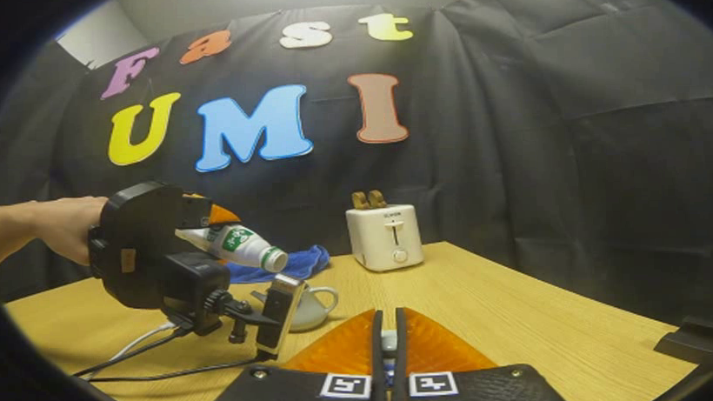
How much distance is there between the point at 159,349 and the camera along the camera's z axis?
0.775 feet

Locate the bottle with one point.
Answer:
(235, 245)

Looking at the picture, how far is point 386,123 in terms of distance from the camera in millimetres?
794

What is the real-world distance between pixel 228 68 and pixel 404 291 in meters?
0.96

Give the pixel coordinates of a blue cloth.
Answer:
(291, 264)

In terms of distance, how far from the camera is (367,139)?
78.5 cm

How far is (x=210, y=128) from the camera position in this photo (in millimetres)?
755

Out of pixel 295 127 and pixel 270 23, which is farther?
pixel 270 23

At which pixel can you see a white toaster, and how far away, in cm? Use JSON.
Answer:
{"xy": [384, 237], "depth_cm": 54.3}

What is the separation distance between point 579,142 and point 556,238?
0.26m

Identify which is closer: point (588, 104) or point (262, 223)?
point (588, 104)

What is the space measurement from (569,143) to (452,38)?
2.047ft

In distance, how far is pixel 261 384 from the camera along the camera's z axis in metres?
0.06

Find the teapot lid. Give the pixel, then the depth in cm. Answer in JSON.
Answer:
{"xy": [387, 340], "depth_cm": 10.1}

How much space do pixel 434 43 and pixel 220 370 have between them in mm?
1143

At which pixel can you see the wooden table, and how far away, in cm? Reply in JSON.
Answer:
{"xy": [509, 325], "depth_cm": 23.5}

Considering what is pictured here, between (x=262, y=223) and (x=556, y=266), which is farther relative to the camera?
(x=262, y=223)

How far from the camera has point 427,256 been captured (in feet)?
2.11

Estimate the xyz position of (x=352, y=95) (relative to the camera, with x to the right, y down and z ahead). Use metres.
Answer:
(-0.015, -0.366, 0.793)

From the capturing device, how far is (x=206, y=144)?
747 millimetres

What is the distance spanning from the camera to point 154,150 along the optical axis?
73.4 centimetres

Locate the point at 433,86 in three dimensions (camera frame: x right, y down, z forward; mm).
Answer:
(245, -423, 805)
